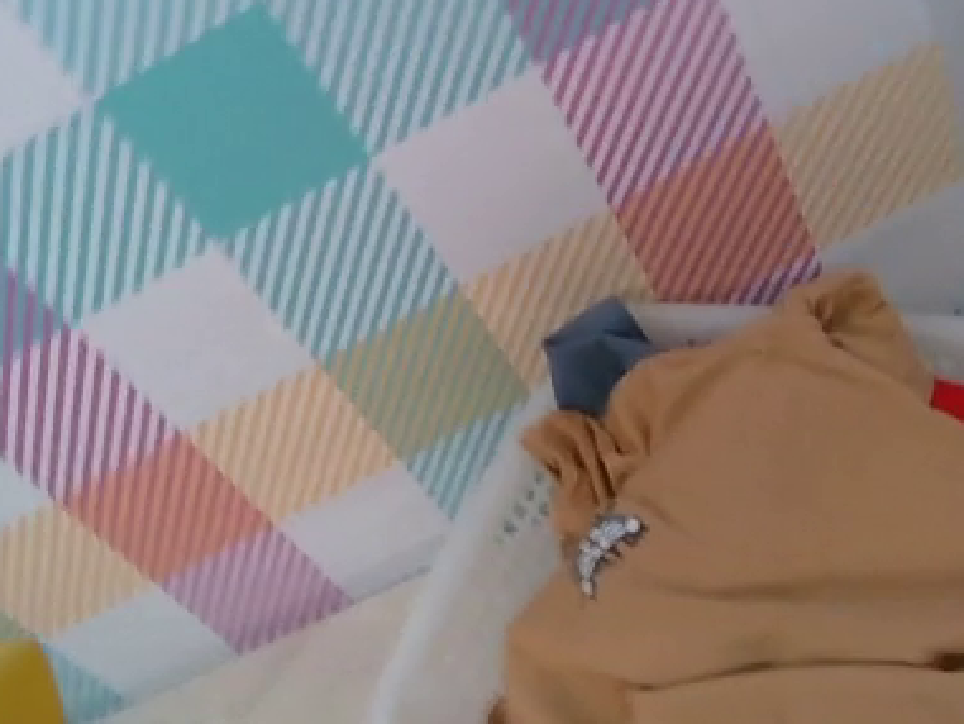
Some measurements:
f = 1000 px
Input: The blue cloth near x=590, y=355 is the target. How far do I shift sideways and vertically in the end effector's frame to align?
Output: It's 43 mm right and 166 mm down.
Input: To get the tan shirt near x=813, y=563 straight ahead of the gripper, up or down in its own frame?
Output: Move the gripper down.
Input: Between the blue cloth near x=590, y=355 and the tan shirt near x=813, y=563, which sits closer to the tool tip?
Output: The answer is the tan shirt.
